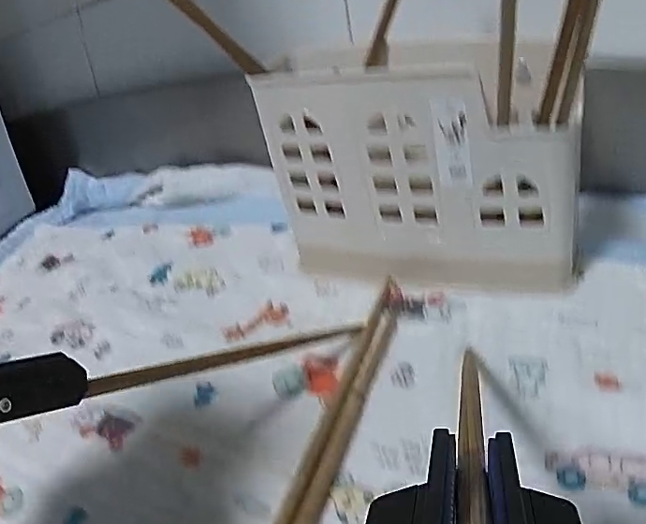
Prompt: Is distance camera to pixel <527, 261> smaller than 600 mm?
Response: Yes

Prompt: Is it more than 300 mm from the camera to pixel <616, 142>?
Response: Yes

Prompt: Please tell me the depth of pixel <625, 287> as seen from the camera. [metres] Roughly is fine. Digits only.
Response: 0.32

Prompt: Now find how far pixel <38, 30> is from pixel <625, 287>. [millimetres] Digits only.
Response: 694

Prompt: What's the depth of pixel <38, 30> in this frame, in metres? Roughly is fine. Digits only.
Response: 0.62

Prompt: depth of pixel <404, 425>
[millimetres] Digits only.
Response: 272

